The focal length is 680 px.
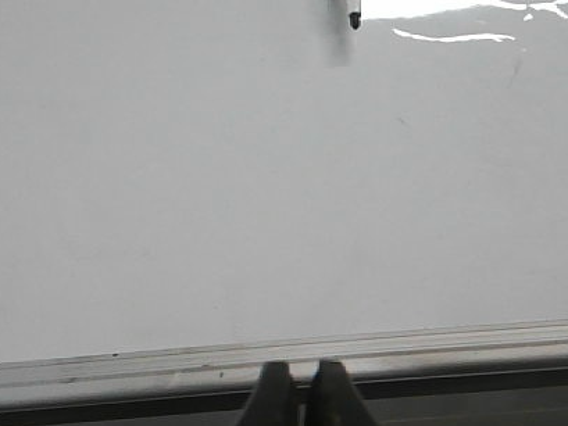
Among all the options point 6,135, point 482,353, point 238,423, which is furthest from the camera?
point 6,135

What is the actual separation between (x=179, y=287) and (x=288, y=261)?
5.2 cm

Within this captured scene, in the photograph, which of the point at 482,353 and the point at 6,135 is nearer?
the point at 482,353

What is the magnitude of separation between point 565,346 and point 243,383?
147 mm

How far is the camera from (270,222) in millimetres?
329

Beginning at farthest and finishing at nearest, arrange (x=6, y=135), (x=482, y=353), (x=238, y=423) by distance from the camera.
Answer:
(x=6, y=135) > (x=482, y=353) > (x=238, y=423)

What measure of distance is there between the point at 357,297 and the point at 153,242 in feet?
0.329

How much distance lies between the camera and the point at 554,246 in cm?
32.2

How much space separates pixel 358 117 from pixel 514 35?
91 mm

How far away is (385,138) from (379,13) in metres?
0.068

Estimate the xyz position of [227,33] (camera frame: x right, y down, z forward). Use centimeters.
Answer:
(-2.9, -9.2, 35.3)

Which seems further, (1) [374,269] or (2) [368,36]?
(2) [368,36]

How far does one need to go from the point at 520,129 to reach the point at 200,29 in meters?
0.169

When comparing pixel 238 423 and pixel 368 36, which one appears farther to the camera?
pixel 368 36

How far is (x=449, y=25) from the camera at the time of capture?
1.149 ft

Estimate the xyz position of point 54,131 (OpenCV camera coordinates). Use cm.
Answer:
(-11.3, -4.0, 34.3)

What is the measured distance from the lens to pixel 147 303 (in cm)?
32.1

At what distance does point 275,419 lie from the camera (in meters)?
0.091

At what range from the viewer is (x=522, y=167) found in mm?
331

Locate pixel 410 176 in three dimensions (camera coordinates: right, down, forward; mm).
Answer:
(62, -18, 332)

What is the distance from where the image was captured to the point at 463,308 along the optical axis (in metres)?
0.316

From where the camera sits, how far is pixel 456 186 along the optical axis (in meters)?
0.330

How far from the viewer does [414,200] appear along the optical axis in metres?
0.329
